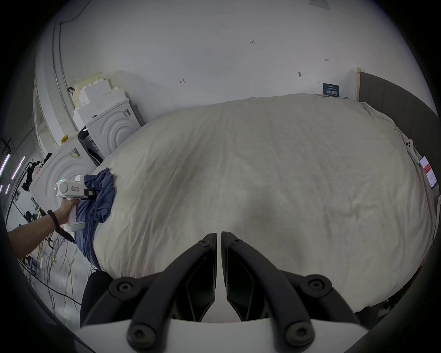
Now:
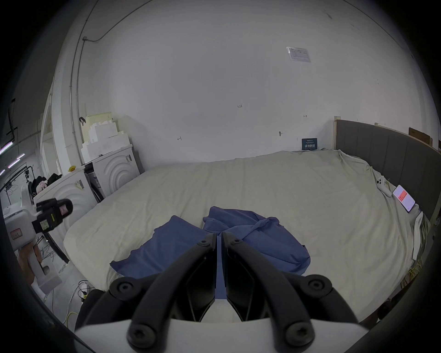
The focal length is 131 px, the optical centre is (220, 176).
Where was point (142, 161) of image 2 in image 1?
[142, 113]
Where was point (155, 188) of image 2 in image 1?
[159, 134]
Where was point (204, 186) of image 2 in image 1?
[219, 122]
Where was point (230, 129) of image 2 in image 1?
[242, 66]
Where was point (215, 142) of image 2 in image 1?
[225, 81]
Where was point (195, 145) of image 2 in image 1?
[201, 86]
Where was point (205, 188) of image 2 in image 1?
[221, 124]
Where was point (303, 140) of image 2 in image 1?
[324, 85]
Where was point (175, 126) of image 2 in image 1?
[176, 68]
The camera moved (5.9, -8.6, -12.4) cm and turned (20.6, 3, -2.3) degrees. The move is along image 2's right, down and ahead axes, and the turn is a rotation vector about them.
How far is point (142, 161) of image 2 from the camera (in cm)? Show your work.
In image 1: (142, 113)
Lens distortion: too large to triangulate
Depth: about 146.6 cm
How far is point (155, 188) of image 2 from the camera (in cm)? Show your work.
In image 1: (159, 134)
Lens distortion: too large to triangulate
Depth: about 81.3 cm
